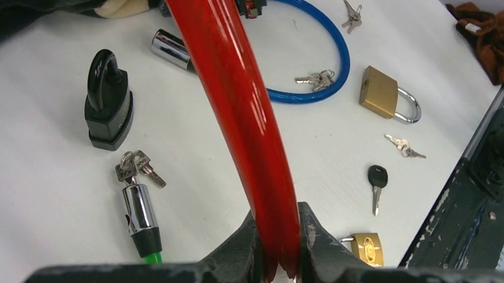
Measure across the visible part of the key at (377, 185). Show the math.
True size ≈ 6.1 cm
Edge pixels: (377, 165), (377, 214)
Apparent size = 214 - 165 = 49 px
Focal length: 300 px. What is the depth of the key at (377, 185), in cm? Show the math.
Distance = focal length * true size / apparent size = 300 * 6.1 / 49 = 37.3 cm
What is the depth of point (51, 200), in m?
0.236
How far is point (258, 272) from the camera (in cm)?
7.8
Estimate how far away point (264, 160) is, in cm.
7.4
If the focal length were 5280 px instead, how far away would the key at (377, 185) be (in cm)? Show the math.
Distance = focal length * true size / apparent size = 5280 * 6.1 / 49 = 657.3 cm
